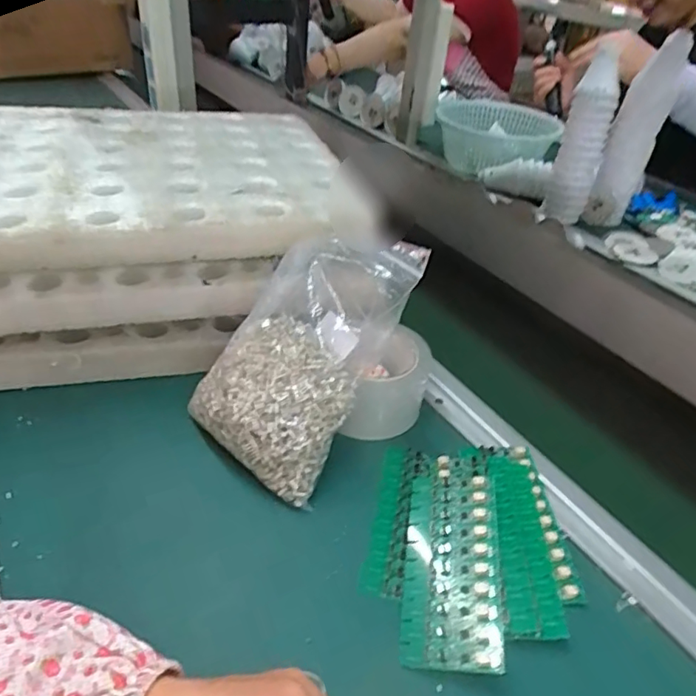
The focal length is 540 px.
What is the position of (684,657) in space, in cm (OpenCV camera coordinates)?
(22.1, 20.4, 35.2)

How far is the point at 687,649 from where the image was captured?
0.360m

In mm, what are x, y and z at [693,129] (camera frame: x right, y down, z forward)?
(648, -409, 1020)

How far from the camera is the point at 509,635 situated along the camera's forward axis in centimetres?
33.6

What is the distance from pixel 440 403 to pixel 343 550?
19.2 cm

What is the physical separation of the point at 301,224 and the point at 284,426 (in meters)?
0.178

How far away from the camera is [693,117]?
1009 millimetres

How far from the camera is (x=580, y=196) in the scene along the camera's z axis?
2.989 feet

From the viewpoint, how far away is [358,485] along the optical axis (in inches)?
17.28

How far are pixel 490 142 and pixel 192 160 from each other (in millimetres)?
672

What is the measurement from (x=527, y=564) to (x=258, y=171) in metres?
0.448

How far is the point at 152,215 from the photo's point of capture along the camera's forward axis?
461mm

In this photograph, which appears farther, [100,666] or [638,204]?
[638,204]

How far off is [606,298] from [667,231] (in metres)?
0.290

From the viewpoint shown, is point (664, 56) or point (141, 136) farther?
point (664, 56)

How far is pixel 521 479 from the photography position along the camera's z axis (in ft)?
1.437

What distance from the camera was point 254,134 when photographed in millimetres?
681

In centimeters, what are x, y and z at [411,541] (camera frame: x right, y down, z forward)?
(4.6, 14.1, 39.4)

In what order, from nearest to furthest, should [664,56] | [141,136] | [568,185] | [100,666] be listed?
[100,666]
[141,136]
[664,56]
[568,185]

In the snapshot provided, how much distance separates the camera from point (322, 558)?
0.393m

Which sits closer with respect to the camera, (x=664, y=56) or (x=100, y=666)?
(x=100, y=666)

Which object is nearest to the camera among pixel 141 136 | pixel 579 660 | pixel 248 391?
pixel 579 660

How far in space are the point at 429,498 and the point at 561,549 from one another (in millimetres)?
102
